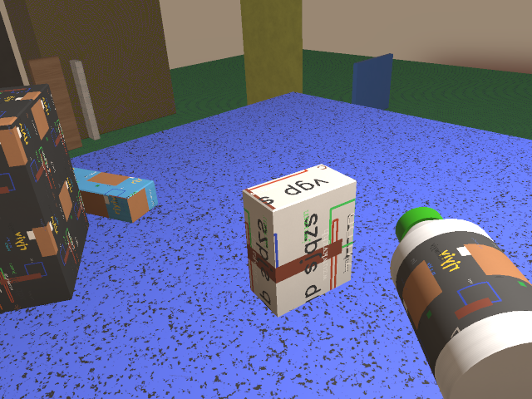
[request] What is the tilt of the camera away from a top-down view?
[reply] 62°
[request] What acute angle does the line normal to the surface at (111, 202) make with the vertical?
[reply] 90°
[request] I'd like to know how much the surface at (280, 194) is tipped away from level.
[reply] 0°
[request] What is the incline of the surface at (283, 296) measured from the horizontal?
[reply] 90°
